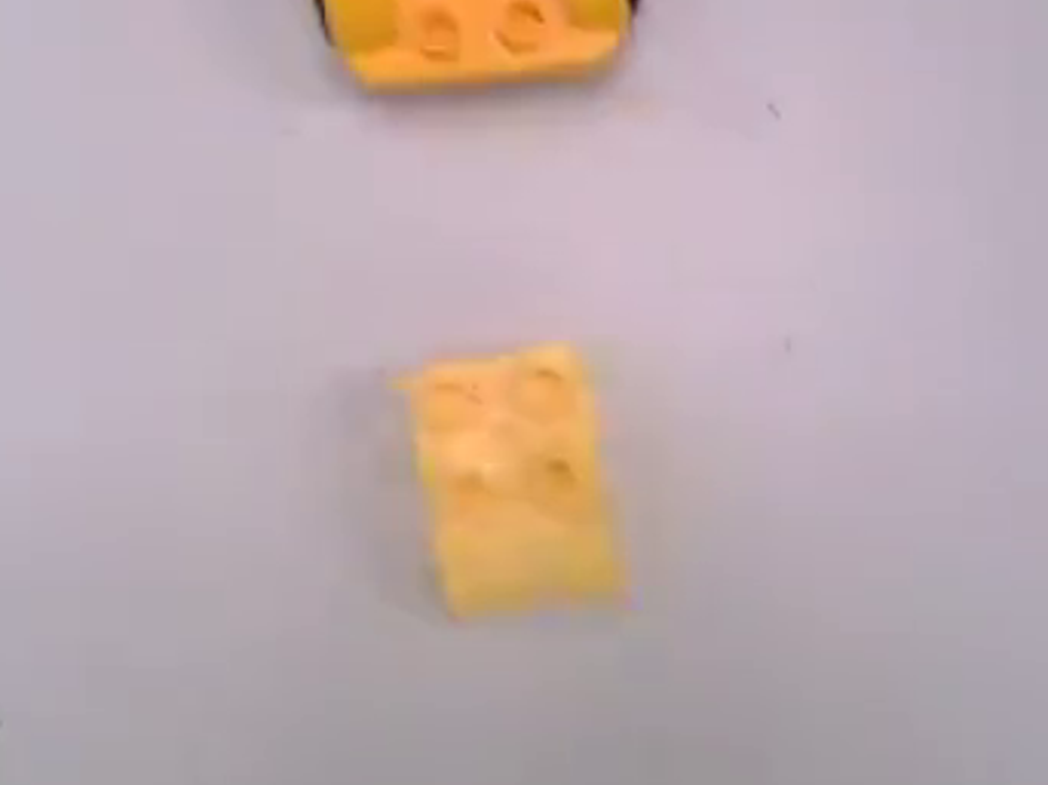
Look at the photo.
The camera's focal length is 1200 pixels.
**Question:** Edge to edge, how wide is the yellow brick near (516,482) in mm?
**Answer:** 33

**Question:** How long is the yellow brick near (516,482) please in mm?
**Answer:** 46

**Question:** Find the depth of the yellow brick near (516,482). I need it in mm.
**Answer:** 212

